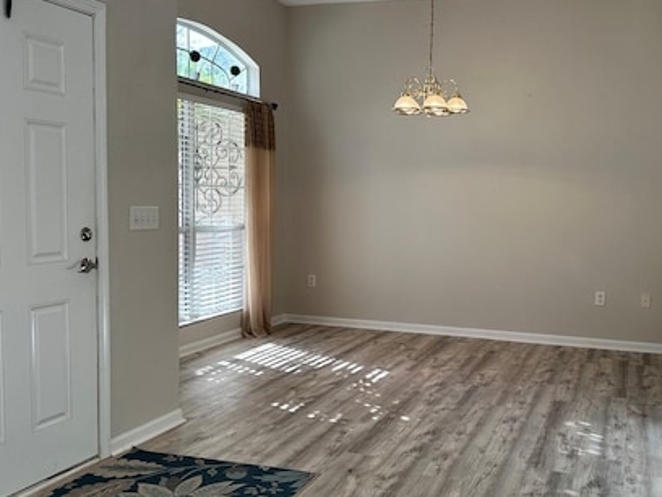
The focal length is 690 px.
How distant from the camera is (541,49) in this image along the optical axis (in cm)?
600

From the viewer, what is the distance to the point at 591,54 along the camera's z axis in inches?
230

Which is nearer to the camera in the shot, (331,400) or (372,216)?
(331,400)

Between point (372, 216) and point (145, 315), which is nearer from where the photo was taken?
point (145, 315)

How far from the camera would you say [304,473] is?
3.25 m

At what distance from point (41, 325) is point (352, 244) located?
13.2 feet

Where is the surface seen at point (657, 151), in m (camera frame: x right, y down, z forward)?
(2.76, -0.82, 5.67)

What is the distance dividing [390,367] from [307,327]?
5.73 ft

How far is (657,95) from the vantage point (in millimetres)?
5639

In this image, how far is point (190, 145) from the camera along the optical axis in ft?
18.6

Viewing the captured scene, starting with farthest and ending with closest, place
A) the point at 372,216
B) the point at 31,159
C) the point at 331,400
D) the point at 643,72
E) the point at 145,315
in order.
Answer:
the point at 372,216 → the point at 643,72 → the point at 331,400 → the point at 145,315 → the point at 31,159

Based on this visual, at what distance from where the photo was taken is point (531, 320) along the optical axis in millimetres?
6191

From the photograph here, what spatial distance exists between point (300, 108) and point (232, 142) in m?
1.09

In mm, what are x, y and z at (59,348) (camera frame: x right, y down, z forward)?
(-1212, 450, 3217)

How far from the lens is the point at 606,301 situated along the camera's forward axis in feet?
19.4

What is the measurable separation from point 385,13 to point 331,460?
4576 millimetres

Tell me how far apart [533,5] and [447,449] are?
4.19 metres

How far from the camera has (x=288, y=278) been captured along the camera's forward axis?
7135mm

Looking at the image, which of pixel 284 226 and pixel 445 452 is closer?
pixel 445 452

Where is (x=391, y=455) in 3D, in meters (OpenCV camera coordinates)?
(0.31, 1.04, 3.45)

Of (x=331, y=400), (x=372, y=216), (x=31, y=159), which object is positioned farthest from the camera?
(x=372, y=216)

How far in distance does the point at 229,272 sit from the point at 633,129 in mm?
3714

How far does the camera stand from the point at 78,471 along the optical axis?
10.8 feet
